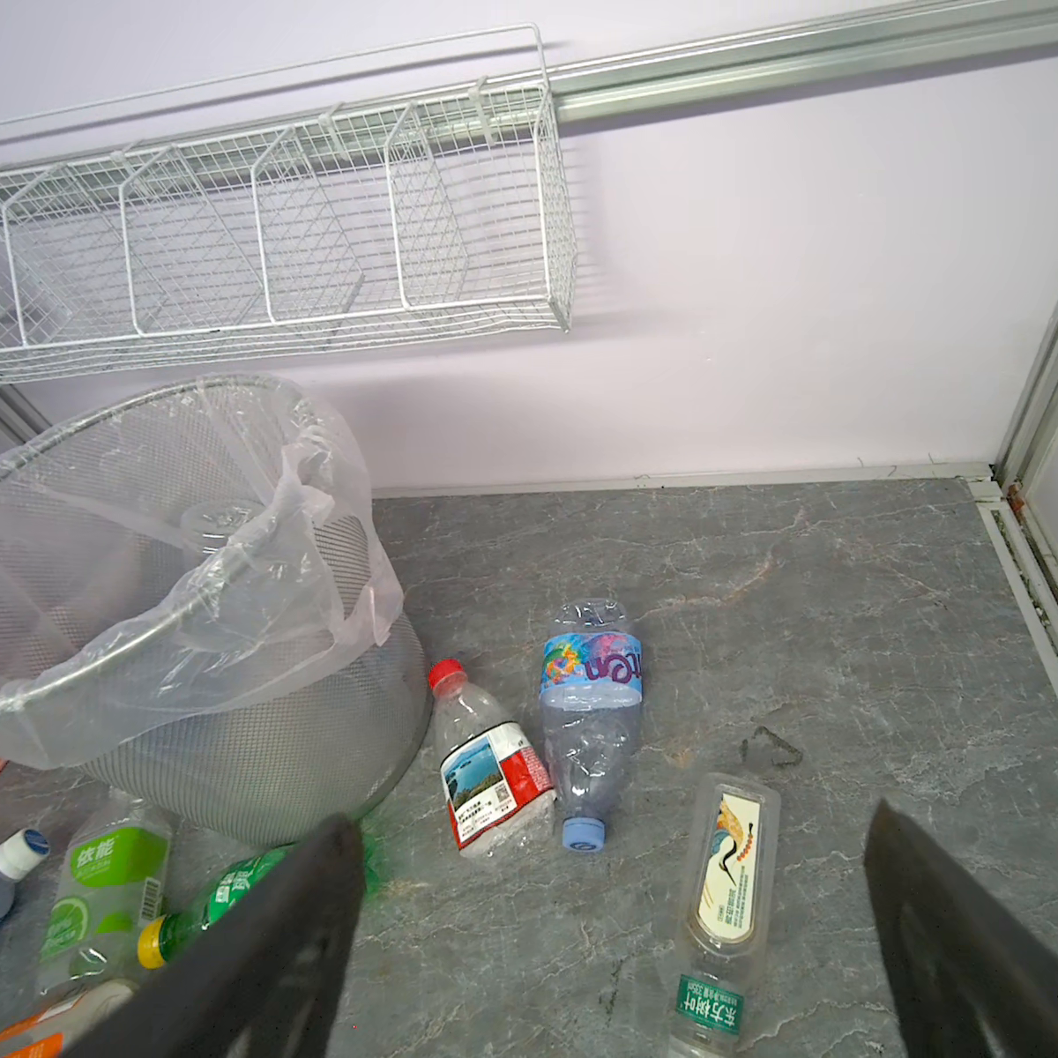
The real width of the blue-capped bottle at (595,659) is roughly 3.2 in.
